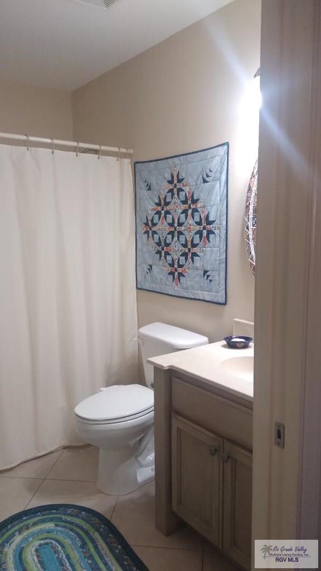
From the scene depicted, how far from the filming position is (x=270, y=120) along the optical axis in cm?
83

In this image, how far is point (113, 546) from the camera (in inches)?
64.9

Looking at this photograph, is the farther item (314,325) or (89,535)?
(89,535)

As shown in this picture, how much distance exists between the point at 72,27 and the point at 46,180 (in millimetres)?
770

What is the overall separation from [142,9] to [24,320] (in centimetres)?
165

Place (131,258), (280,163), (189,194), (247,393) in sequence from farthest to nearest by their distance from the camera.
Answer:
(131,258), (189,194), (247,393), (280,163)

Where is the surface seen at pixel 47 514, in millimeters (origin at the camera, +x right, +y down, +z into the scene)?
(-512, 1041, 1834)

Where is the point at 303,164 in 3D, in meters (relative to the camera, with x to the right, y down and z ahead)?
(0.28, -0.24, 0.79)

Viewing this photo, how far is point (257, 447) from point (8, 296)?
1621mm

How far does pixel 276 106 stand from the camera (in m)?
0.81

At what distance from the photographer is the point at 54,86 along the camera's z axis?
2846 millimetres

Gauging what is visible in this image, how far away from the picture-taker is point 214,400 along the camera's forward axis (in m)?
1.42

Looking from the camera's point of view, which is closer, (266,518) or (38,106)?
(266,518)

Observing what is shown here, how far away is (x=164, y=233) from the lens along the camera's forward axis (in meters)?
2.29

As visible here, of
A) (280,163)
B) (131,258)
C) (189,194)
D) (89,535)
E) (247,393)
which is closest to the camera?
(280,163)

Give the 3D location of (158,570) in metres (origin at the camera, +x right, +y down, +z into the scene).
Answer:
(-0.01, 1.08, 1.53)

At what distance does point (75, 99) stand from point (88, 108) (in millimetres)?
210

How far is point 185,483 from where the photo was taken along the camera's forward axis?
159 centimetres

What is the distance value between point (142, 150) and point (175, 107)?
13.6 inches

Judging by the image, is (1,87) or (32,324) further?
(1,87)

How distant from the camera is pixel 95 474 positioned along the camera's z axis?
2.14 m

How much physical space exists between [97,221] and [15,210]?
0.47m

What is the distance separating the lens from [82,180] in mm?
2307
